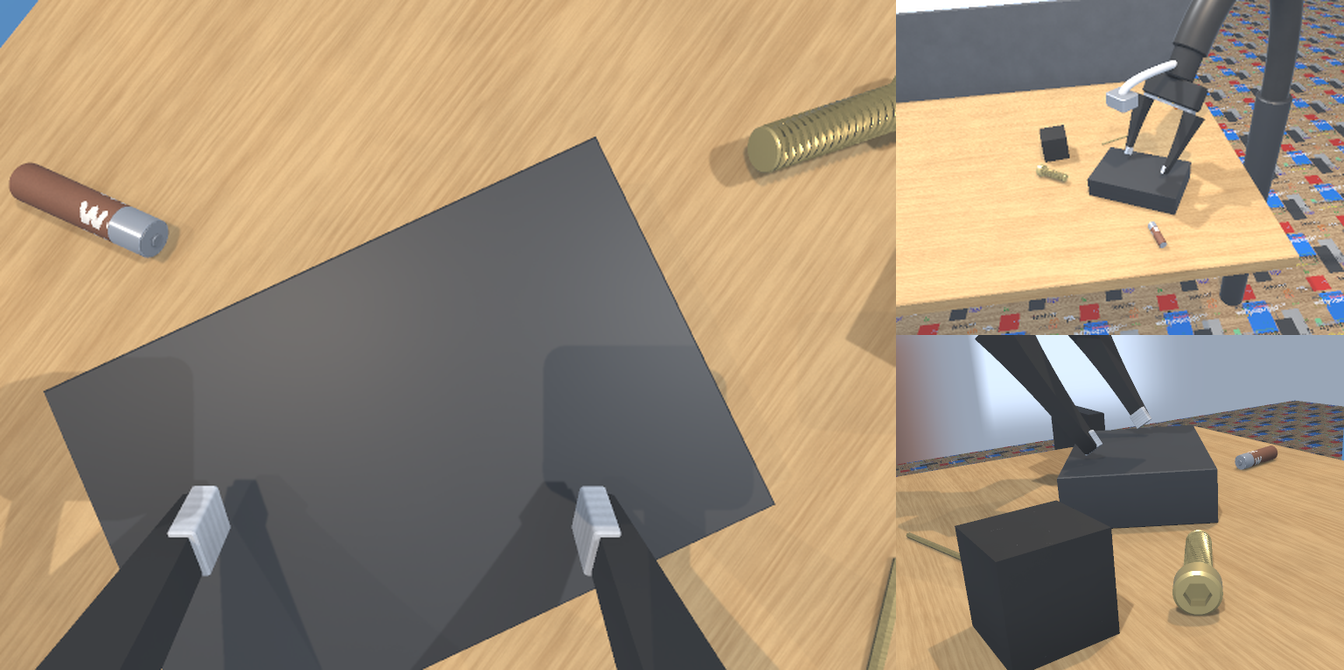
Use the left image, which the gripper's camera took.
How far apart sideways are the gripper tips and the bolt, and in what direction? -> Looks like 13 centimeters to the right.
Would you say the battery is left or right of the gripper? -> The answer is left.
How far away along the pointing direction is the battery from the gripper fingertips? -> I'd say 8 centimeters.
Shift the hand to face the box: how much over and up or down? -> 0 centimeters to the right and 1 centimeter up to line up with the box.
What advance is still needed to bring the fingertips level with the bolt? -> It's 8 centimeters.
